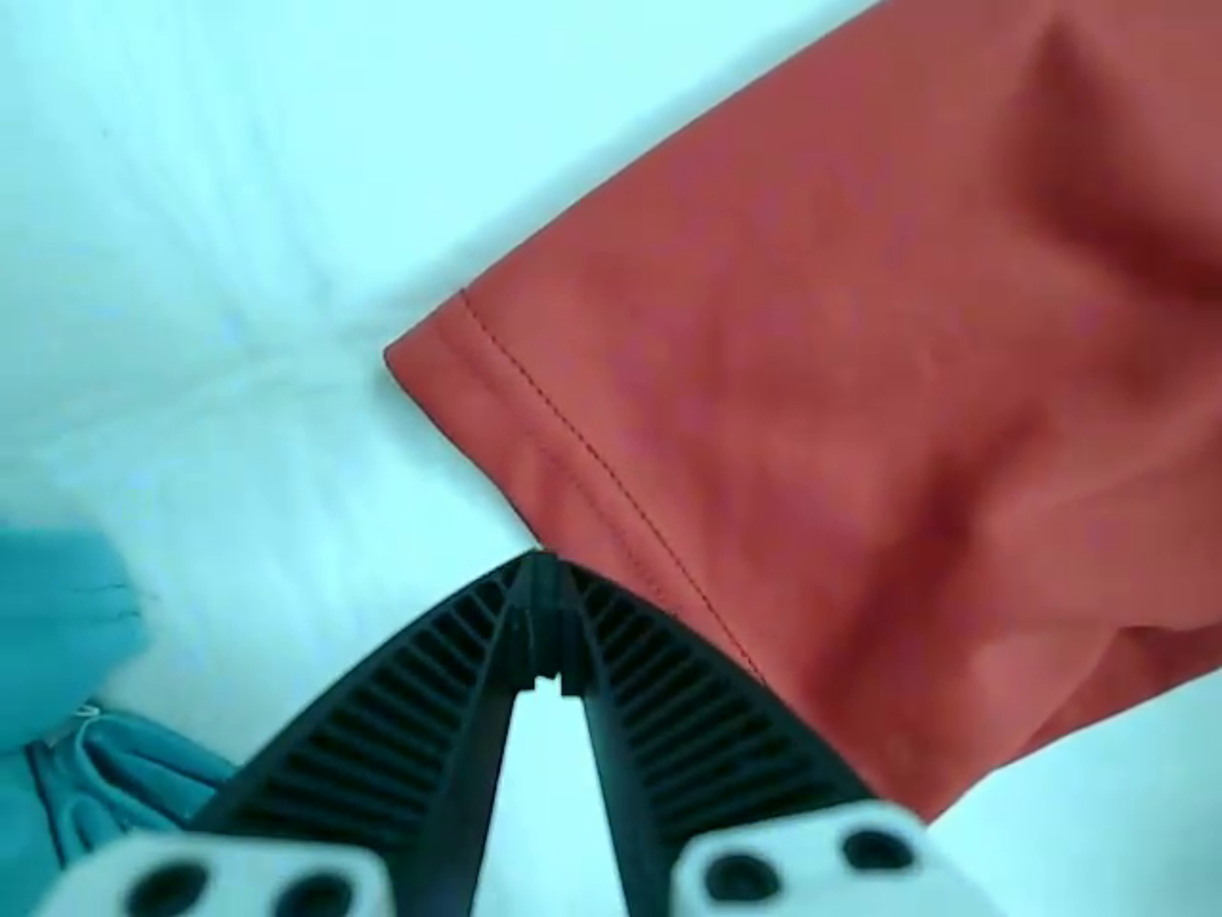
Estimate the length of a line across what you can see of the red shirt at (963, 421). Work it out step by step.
Actual size ≈ 15.0 cm
Opposite edges: (743, 91), (1148, 698)
Size in the image = √((1148 − 743)² + (698 − 91)²) = 730 px
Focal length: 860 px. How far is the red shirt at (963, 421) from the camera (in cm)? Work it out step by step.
Depth = focal length × actual size ÷ size in the image = 860 × 15.0 ÷ 730 = 17.7 cm
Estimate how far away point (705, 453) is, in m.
0.172
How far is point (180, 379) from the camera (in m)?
0.172
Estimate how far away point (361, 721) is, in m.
0.093
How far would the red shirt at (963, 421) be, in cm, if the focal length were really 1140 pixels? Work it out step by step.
Depth = focal length × actual size ÷ size in the image = 1140 × 15.0 ÷ 730 = 23.4 cm
